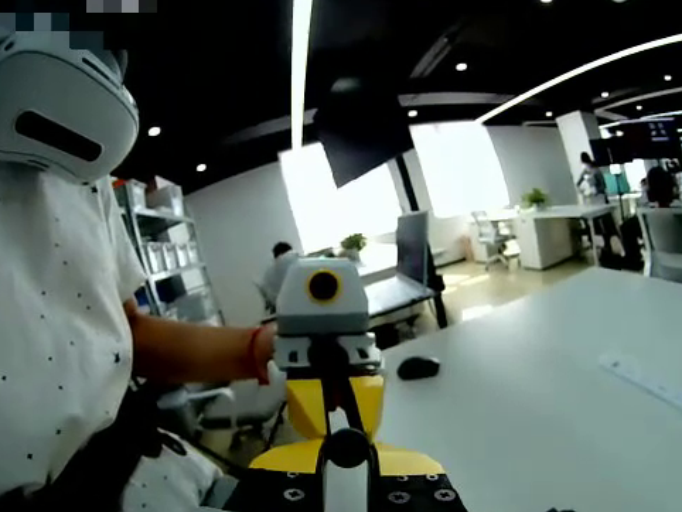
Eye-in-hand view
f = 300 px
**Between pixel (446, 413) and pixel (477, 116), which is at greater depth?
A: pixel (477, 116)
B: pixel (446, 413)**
A

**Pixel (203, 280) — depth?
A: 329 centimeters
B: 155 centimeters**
A

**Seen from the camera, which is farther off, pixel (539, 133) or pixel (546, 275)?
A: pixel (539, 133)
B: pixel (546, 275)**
A

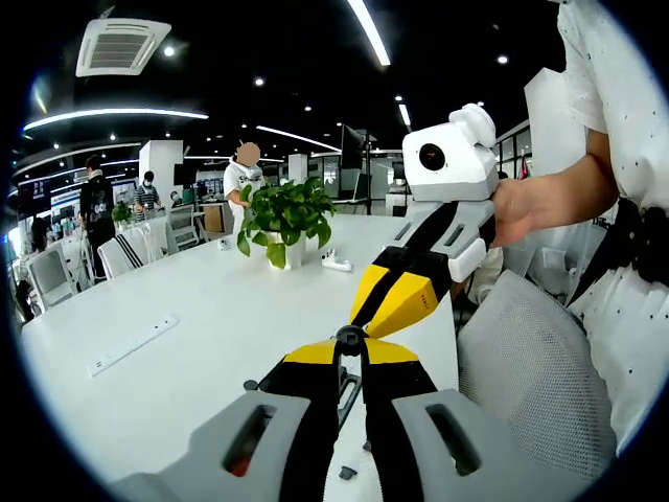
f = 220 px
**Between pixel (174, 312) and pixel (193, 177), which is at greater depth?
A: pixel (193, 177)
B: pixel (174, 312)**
A

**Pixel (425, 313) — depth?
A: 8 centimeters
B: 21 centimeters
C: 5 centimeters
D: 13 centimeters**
D

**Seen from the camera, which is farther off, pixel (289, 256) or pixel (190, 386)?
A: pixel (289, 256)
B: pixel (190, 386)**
A

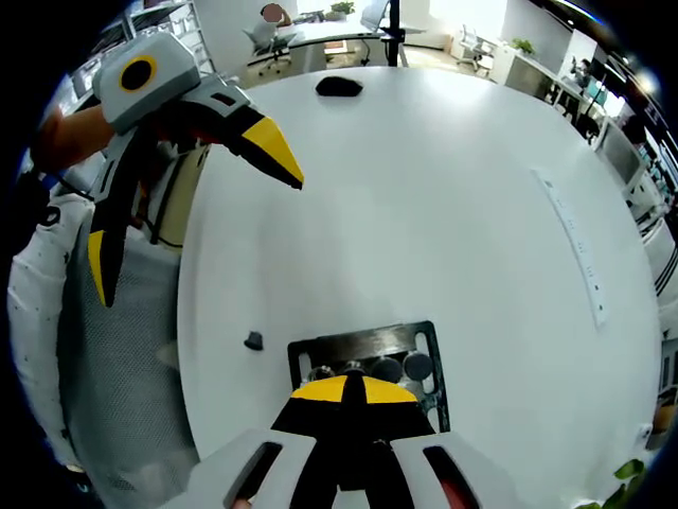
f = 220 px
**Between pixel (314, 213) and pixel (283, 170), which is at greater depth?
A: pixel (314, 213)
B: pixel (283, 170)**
A

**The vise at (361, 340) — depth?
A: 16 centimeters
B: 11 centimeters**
A

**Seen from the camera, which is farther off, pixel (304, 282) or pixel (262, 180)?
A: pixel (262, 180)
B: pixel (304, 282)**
A

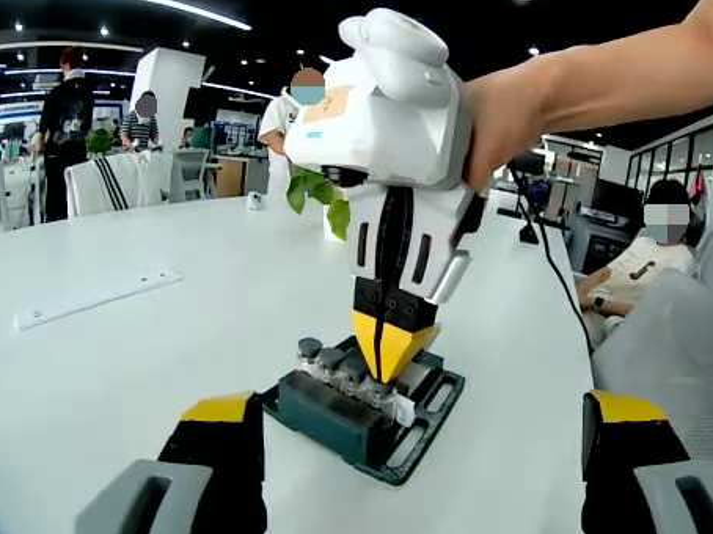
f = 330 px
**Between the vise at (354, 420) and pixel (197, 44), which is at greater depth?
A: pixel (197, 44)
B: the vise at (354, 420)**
A

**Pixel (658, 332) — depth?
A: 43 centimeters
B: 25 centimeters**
B

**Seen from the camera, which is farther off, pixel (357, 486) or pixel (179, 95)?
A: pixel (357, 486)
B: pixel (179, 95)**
B

